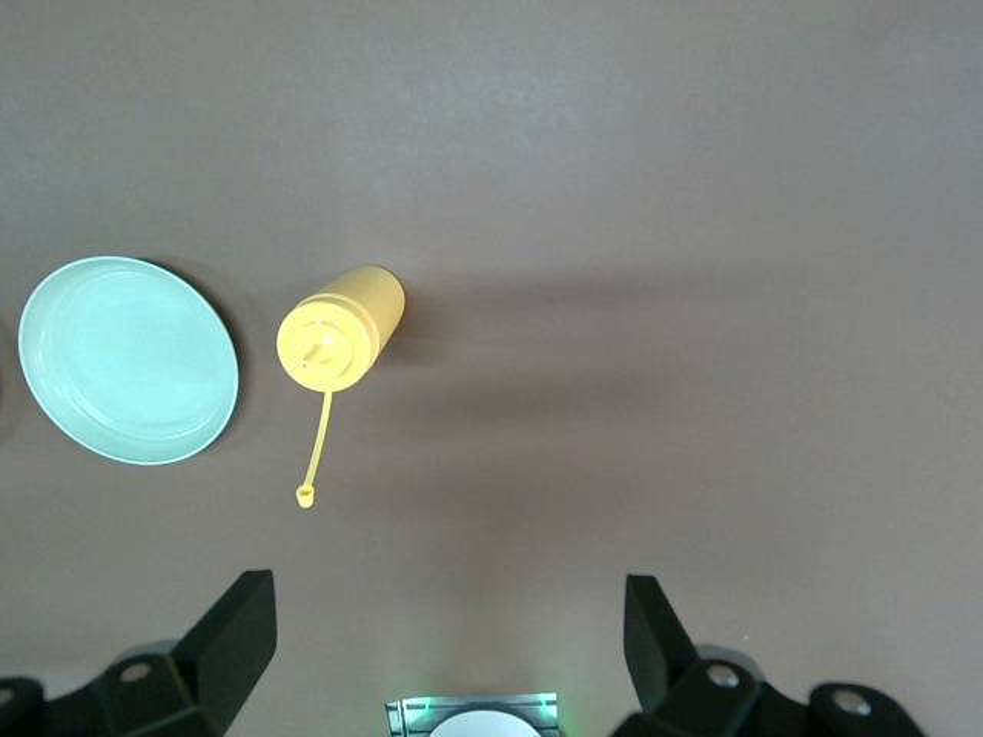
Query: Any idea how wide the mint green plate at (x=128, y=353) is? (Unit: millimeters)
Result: 202 millimeters.
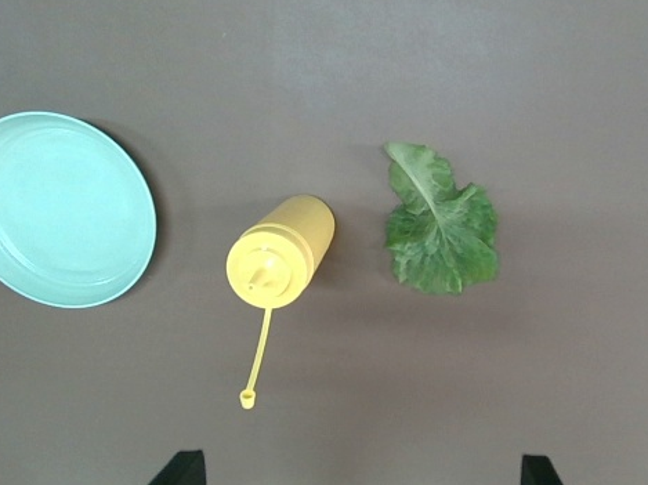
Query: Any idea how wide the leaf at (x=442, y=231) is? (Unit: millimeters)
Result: 112 millimeters.
